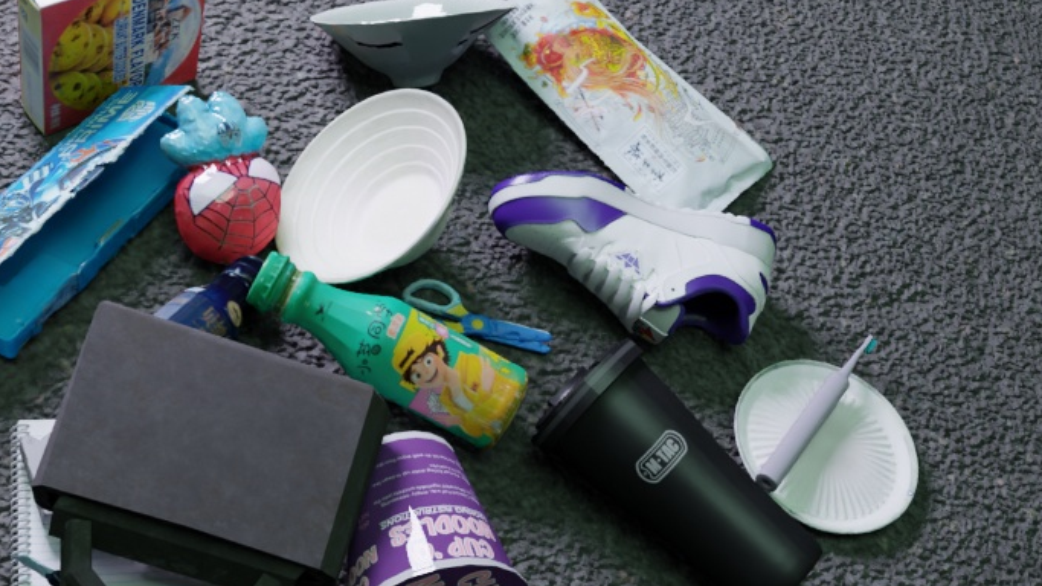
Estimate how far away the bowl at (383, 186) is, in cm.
109.2
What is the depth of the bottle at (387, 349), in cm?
102.1
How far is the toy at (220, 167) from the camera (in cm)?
106.9
